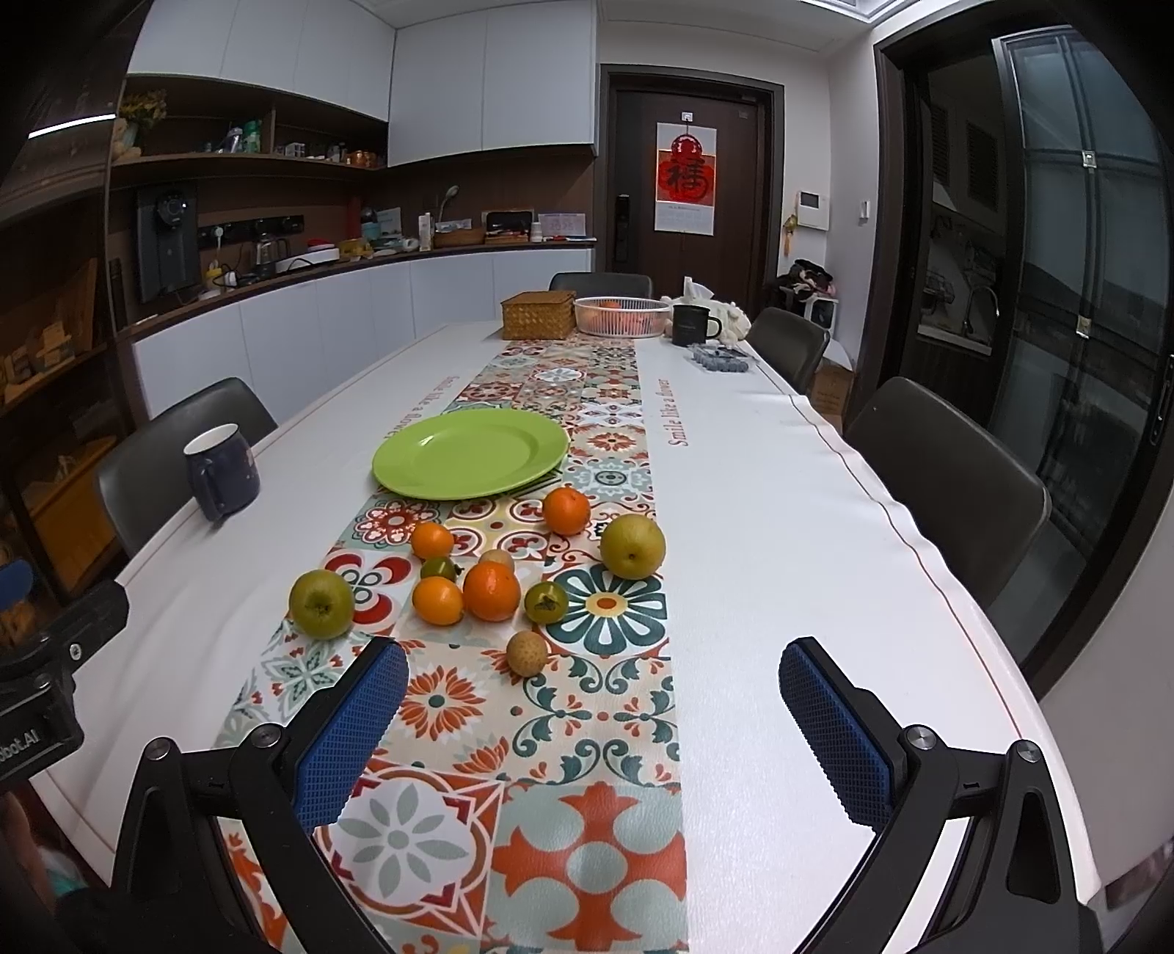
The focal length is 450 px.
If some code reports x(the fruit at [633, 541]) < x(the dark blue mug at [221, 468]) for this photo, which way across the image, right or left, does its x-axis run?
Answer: left
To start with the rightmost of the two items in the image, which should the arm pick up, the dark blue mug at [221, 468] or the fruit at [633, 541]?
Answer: the fruit
